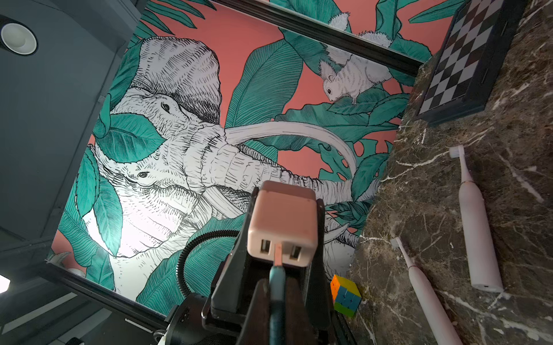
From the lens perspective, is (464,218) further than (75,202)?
No

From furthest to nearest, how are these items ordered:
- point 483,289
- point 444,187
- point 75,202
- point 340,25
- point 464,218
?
point 75,202, point 340,25, point 444,187, point 464,218, point 483,289

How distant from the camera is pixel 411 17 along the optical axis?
497 mm

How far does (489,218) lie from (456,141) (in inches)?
6.04

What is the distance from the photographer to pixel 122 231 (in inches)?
25.17

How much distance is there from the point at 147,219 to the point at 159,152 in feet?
0.69

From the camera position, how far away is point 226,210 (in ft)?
2.08

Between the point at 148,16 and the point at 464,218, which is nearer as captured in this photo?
the point at 464,218

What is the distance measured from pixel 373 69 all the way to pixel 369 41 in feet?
0.26

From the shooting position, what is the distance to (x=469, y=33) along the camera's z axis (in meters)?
0.36

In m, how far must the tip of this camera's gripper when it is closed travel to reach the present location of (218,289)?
0.06

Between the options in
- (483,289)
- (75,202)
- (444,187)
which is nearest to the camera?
(483,289)

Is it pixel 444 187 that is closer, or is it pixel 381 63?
pixel 444 187

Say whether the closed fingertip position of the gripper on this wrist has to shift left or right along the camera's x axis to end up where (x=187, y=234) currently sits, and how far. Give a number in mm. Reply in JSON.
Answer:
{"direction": "left", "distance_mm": 284}

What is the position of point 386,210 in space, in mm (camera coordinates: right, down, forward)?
(280, 78, 483)

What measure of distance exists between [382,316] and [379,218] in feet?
0.69

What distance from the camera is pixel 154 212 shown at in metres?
0.64

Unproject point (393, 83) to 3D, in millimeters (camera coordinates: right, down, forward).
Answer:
(393, -287, 635)

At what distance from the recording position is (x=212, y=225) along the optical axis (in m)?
0.63

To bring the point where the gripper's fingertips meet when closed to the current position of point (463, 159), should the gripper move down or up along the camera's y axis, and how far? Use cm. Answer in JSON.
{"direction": "up", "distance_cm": 7.7}

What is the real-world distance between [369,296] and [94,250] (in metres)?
0.84

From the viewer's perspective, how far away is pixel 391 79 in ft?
2.09

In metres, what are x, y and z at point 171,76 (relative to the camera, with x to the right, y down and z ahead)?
(-0.342, -0.315, 0.645)

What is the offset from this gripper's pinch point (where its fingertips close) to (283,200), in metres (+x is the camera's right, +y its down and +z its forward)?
(0.006, -0.037, 0.033)

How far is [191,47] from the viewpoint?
0.65 metres

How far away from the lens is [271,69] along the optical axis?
0.65m

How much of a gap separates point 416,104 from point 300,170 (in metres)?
0.36
